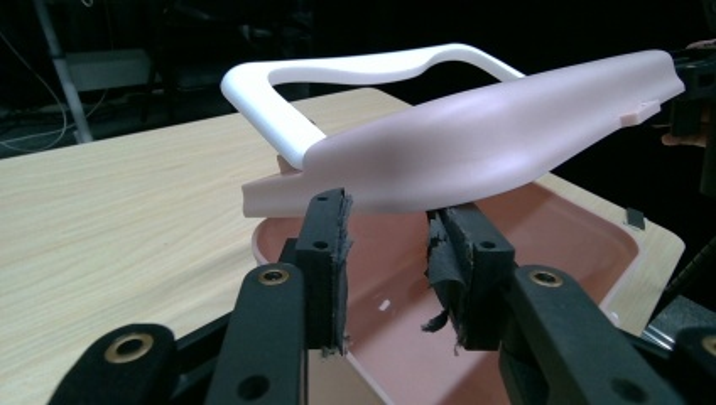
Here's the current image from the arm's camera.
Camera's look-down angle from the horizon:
36°
